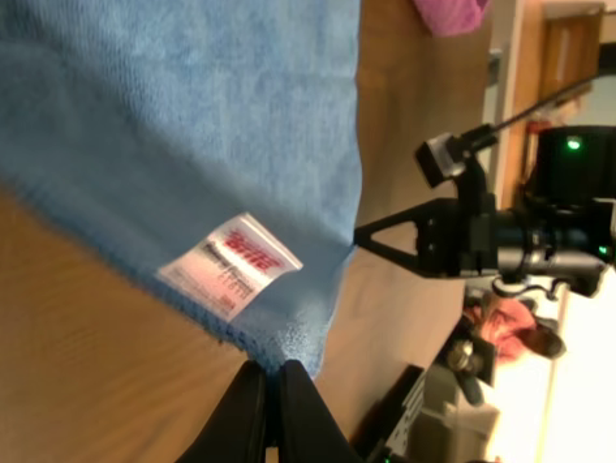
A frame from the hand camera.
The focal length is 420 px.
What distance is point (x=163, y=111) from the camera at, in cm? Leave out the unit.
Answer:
19.0
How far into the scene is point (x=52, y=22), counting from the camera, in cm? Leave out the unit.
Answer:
14.3
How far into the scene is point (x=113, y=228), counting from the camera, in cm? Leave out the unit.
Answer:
16.8
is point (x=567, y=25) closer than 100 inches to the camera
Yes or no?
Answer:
yes
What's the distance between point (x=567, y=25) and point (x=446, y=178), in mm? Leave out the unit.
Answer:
1526
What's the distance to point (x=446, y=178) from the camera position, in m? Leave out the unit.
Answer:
0.381
